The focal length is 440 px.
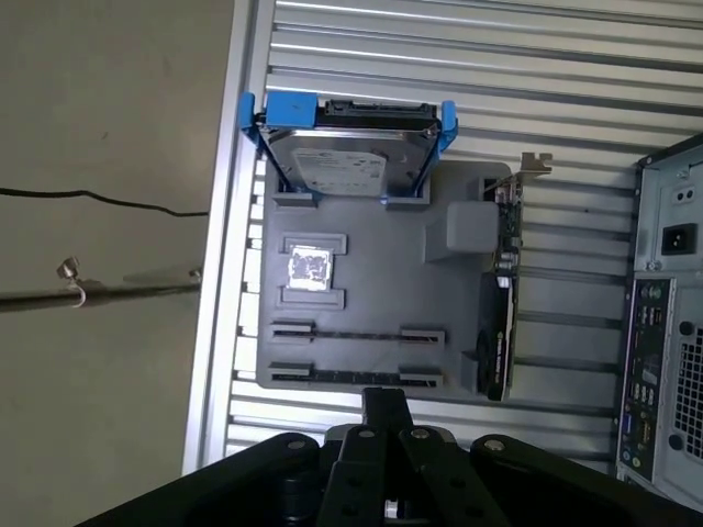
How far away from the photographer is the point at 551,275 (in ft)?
1.27

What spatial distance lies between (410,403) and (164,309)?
0.98 meters

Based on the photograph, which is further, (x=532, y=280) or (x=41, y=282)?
(x=41, y=282)

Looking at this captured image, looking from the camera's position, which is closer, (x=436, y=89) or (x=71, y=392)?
(x=436, y=89)

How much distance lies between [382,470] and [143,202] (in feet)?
4.12

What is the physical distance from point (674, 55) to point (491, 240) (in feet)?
1.02

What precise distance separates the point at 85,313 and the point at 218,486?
131.3 centimetres

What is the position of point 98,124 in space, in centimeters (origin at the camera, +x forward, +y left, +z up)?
(119.1, 70.3, 39.8)

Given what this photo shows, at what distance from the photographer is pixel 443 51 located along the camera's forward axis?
1.285 ft

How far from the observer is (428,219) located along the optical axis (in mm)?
379

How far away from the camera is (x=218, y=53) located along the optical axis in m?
1.20

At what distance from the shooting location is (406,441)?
0.353ft

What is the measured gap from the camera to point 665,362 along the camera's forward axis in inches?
12.78

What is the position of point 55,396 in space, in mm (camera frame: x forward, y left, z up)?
(1187, 820, -356)

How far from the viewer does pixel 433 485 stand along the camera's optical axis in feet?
0.28

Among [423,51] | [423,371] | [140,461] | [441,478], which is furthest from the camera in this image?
[140,461]

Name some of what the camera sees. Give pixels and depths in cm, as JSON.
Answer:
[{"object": "PC case", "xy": [670, 286], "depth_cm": 32.8}, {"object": "ram", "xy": [357, 377], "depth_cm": 37.3}, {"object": "gray holder", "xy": [374, 276], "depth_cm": 37.9}]

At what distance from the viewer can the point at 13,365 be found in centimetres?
119.2
